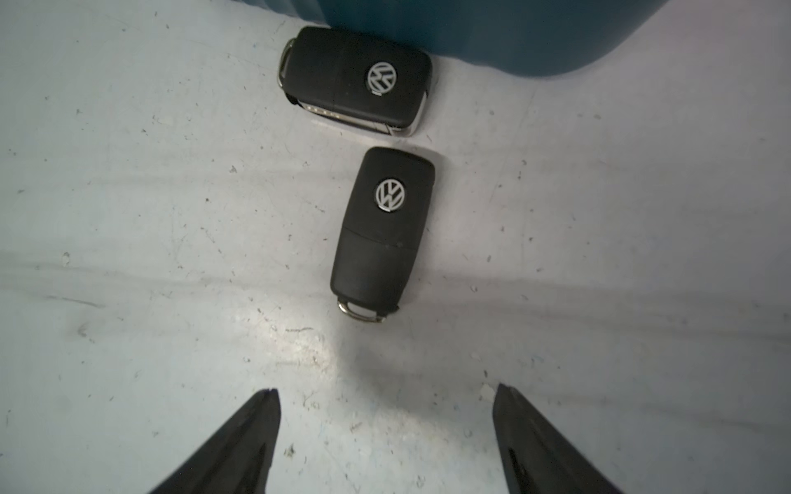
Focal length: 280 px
Tell the distance of the fingers tips to the black car key at pixel [394, 184]. I need it in inches.

3.0

